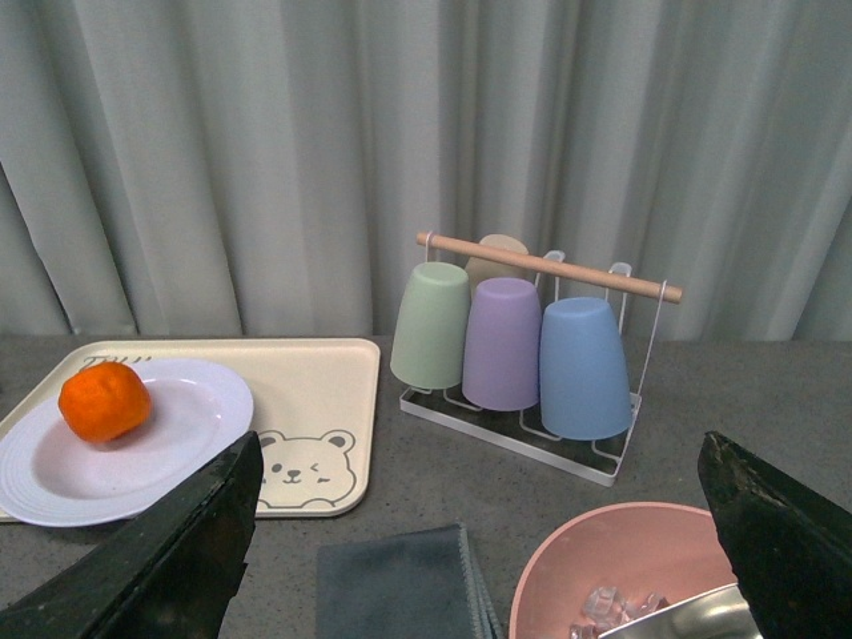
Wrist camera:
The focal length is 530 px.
Quick one: is the cup rack seen at (515, 431) leftward of the tool tip?
No.
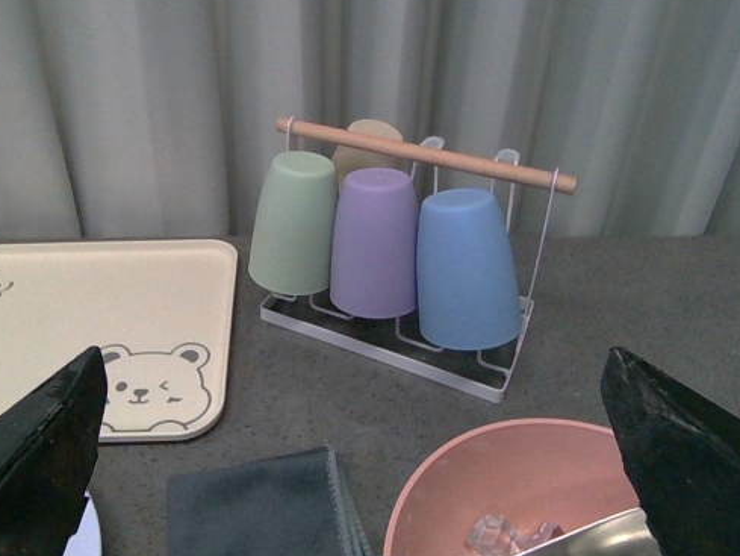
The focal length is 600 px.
Quick one: is the cup rack seen at (391, 341) leftward of the tool tip?
No.
